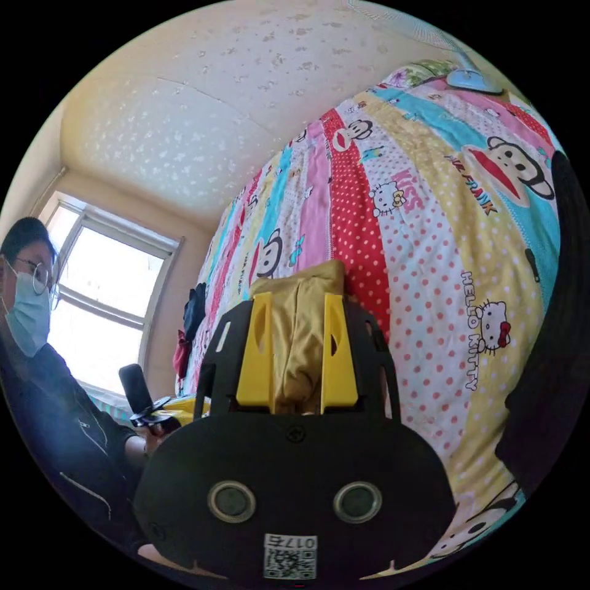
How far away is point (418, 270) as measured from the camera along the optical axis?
0.201m

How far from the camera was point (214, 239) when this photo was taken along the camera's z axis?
53.02 inches

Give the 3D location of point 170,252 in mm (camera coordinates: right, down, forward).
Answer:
(-1456, -569, 1639)

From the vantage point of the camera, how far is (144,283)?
1.462 m

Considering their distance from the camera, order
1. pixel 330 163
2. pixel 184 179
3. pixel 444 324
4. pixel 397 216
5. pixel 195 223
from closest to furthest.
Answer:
pixel 444 324
pixel 397 216
pixel 330 163
pixel 184 179
pixel 195 223

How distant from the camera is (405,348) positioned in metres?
0.189

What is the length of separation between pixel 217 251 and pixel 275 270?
885 mm

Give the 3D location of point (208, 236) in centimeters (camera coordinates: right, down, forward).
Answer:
(-103.0, -76.7, 177.6)

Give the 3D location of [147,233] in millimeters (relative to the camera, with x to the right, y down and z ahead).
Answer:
(-1600, -738, 1348)

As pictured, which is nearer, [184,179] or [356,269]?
[356,269]

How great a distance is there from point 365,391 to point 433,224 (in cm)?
26.6

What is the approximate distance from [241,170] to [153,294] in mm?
1520

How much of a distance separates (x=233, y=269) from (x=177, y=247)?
139.5 cm

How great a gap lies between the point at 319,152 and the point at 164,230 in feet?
5.787

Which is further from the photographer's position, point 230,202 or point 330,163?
point 230,202

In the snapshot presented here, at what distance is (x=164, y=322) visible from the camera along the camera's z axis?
1.435 meters

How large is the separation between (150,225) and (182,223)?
367 millimetres

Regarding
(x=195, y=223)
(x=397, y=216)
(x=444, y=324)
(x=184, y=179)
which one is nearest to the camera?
(x=444, y=324)

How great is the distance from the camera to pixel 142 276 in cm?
144.8

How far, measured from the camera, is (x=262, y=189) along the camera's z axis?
81.9cm

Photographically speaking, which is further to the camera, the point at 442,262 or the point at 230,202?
the point at 230,202

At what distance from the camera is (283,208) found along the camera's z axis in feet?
1.874

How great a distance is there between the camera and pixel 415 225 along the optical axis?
0.699 ft
